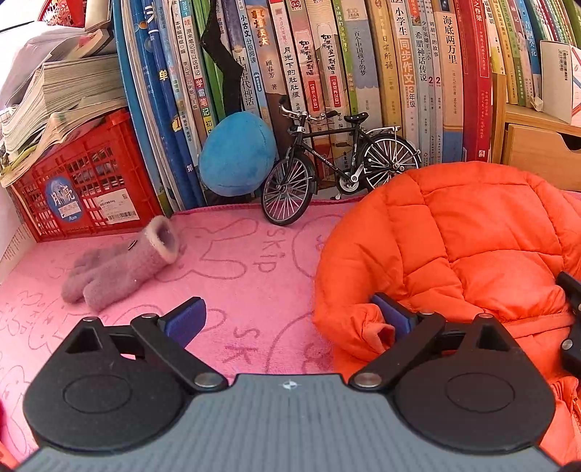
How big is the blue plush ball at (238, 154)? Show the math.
Actual size ≈ 7.5 cm
Opposite edges: (210, 189), (264, 122)
Size in pixels = √((264 − 210)² + (189 − 122)²) = 86 px
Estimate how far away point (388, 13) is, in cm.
18.2
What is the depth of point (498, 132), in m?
0.191
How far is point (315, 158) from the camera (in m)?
0.253
